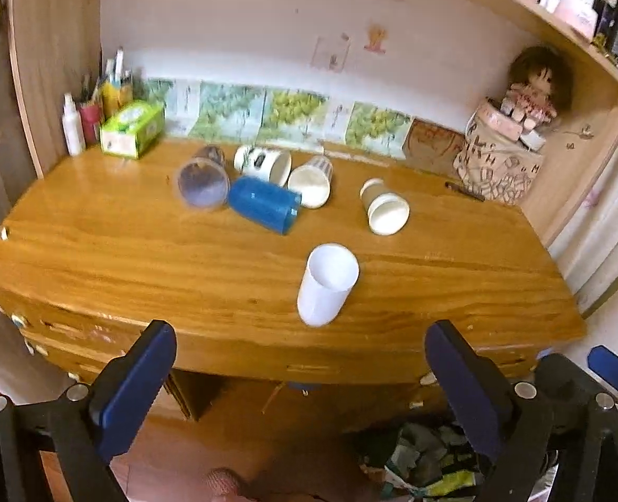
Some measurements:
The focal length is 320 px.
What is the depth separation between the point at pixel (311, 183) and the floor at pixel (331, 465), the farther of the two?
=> About 35.5 cm.
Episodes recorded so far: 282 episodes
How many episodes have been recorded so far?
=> 282 episodes
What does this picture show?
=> A wooden desk with several cups on it, most lying on their sides, with a doll and a green box near the back and dark gripper fingers in the foreground.
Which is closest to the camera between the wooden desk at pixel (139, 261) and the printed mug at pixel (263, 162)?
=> The wooden desk.
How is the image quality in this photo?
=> The scene is well lit, but the picture looks a little soft and smeared in its fine detail.
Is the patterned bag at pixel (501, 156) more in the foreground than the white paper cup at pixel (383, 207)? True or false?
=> False.
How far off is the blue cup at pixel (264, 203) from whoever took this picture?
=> About 46.3 cm.
